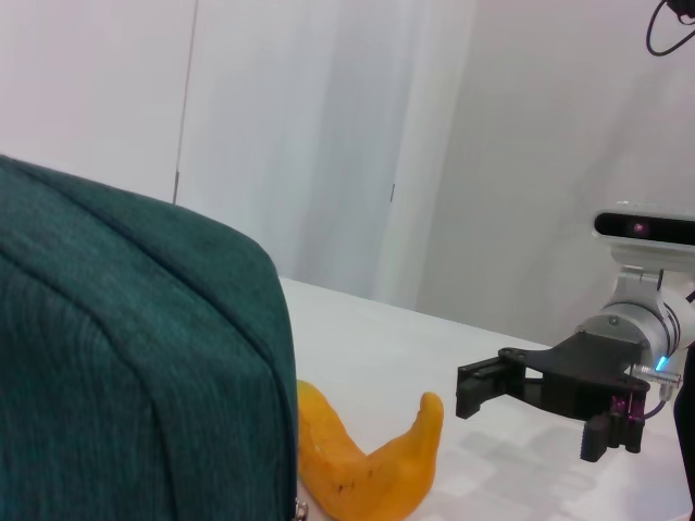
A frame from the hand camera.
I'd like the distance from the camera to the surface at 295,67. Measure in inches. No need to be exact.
Around 36 inches.
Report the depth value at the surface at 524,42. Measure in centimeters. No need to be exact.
Around 147 centimeters.
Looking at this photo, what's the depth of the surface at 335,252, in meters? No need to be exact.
Around 1.17 meters.
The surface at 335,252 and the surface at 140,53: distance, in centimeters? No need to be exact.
Around 58 centimeters.
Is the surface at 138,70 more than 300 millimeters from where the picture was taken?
Yes.
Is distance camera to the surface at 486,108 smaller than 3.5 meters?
Yes.
